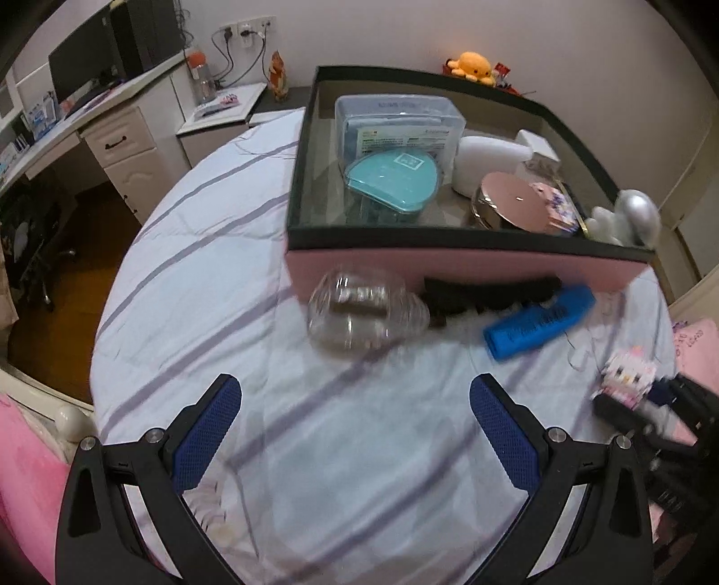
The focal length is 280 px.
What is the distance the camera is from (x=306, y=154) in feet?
0.48

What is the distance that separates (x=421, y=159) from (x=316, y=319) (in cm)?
12.1

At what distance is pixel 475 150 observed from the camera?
0.16m

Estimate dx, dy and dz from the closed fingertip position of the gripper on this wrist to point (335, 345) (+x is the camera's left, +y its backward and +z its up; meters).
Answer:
(0.009, -0.010, 0.010)

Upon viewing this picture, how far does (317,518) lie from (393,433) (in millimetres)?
57

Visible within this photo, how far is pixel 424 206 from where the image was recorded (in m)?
0.14

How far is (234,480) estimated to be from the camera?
10.4 centimetres

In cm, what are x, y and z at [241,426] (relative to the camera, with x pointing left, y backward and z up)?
(5.4, -11.8, -6.4)

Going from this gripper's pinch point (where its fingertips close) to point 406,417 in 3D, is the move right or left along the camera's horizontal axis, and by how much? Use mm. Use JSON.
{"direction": "right", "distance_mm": 26}

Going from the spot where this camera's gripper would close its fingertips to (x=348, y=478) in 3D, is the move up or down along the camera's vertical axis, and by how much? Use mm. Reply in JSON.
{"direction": "down", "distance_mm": 50}

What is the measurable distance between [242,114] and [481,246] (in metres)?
1.02

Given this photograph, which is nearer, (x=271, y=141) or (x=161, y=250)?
(x=161, y=250)

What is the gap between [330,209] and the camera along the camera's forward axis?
18.0 cm

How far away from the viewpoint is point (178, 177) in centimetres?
84.6

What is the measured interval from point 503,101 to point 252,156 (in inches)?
11.25

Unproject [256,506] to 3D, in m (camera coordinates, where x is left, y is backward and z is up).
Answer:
(0.046, -0.099, -0.101)

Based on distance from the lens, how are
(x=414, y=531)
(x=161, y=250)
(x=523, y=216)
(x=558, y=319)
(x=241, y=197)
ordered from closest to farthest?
(x=414, y=531), (x=523, y=216), (x=558, y=319), (x=161, y=250), (x=241, y=197)

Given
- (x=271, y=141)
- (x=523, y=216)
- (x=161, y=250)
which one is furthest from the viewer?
(x=271, y=141)

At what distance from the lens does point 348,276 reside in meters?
0.13

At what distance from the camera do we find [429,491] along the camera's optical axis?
0.348ft

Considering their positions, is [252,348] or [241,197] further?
[241,197]

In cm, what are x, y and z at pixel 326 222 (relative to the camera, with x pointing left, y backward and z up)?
(1.7, -17.5, 4.8)

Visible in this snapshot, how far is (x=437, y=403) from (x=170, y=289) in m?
0.17

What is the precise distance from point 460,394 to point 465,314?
0.05 m

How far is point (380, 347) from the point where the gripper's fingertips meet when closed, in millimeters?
20

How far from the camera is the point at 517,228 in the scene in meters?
0.12

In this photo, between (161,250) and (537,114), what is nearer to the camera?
(161,250)
